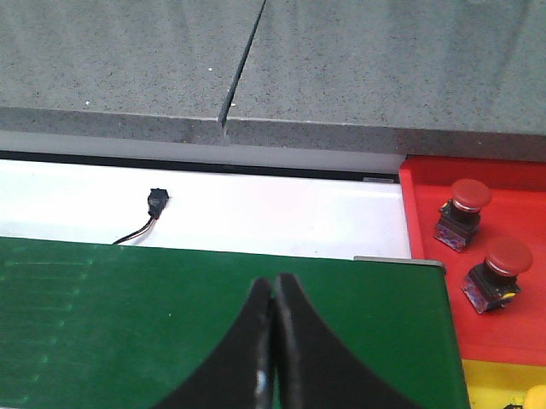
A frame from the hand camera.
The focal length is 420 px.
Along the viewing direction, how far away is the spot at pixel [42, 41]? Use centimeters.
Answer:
Around 64.4 cm.
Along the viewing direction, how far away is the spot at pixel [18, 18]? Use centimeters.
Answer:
Around 70.9 cm.
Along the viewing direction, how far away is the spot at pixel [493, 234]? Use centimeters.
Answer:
Around 46.8 cm.
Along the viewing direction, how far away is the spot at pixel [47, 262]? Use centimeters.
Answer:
Around 38.6 cm.
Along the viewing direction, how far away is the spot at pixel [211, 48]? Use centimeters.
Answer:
Around 61.0 cm.
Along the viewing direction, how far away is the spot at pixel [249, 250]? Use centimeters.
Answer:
Around 47.1 cm.
